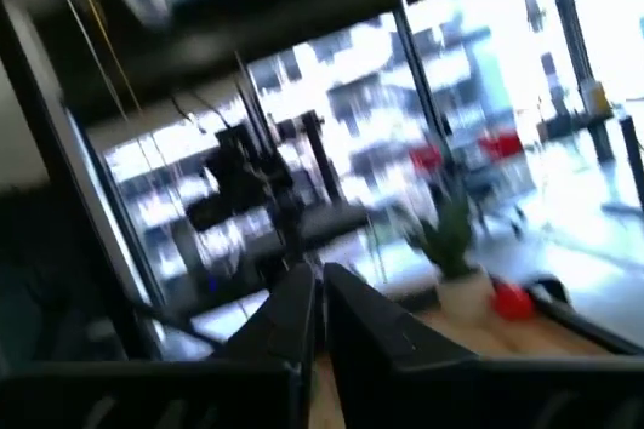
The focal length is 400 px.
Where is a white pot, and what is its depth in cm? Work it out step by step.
Position in the image: (466, 293)
Edge pixels: (441, 308), (493, 290)
Span in the image = sqrt((493 - 441)^2 + (308 - 290)^2) = 55 px
Real span ≈ 9.7 cm
Distance from the camera = focal length * real span / span in the image = 400 * 9.7 / 55 = 70.5 cm
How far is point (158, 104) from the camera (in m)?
3.459
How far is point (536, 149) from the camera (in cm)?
298.6
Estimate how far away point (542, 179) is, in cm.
332.6
